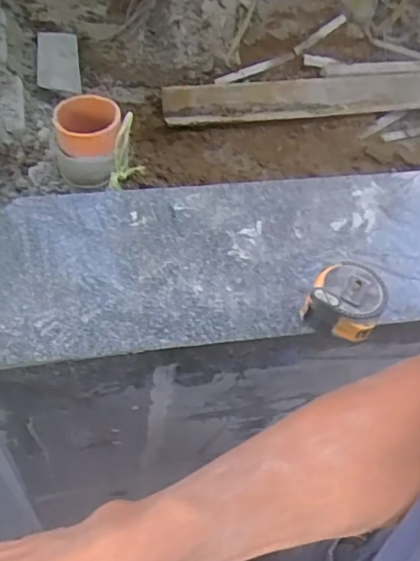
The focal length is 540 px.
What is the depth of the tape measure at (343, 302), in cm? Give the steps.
Edges: (365, 266), (331, 334)
Actual size ~ 7.5 cm
Size in pixels = sqrt((365 - 331)**2 + (334 - 266)**2) = 76 px
Depth = focal length * actual size / size in pixels = 540 * 7.5 / 76 = 53.3 cm
